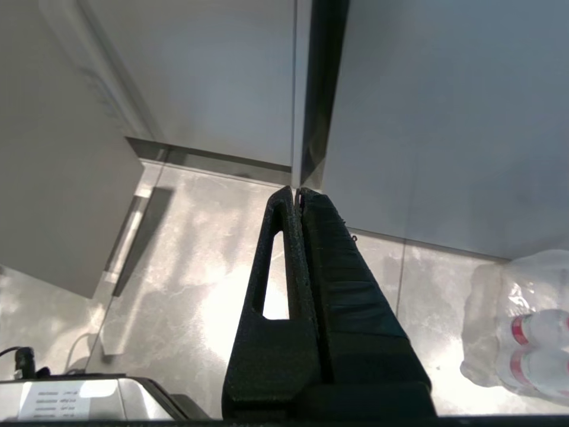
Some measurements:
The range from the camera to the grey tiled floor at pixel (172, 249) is 81.2 cm.
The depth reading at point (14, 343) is 74.7 cm.
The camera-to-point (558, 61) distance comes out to 33.4 cm.
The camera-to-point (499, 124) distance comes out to 41.9 cm.
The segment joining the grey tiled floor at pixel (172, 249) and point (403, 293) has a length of 49.2 cm.
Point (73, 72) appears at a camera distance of 54.3 cm.
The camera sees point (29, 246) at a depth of 52.0 cm.
